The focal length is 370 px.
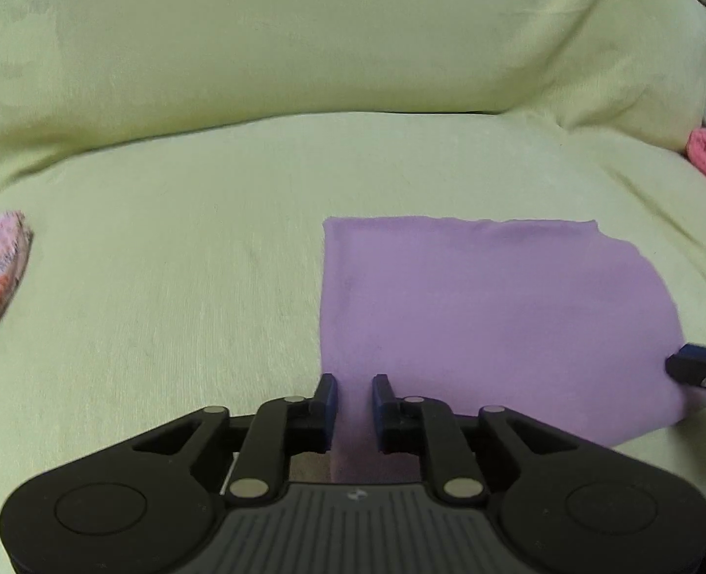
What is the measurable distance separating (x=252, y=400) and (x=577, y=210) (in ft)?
1.198

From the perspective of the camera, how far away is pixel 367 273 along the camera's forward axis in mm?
232

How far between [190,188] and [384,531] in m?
0.397

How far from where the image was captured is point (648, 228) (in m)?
0.328

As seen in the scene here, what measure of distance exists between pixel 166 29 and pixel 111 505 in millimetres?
565

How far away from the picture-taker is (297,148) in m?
0.425

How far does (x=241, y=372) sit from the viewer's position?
7.96 inches

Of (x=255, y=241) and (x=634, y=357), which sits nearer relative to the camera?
(x=634, y=357)

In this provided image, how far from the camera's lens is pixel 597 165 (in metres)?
0.450

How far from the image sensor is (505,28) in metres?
0.450

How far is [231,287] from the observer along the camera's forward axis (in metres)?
0.254

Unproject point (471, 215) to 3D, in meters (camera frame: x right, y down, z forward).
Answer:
(0.107, -0.066, 0.319)

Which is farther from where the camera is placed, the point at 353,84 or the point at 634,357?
the point at 353,84

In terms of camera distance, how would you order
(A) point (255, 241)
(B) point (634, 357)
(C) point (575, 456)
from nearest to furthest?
(C) point (575, 456)
(B) point (634, 357)
(A) point (255, 241)

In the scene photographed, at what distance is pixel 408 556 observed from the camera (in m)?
0.044

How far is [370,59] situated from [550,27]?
0.330 m

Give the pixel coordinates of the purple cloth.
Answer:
[487, 319]

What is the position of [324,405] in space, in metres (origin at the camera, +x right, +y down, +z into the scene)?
(-0.009, 0.035, 0.106)
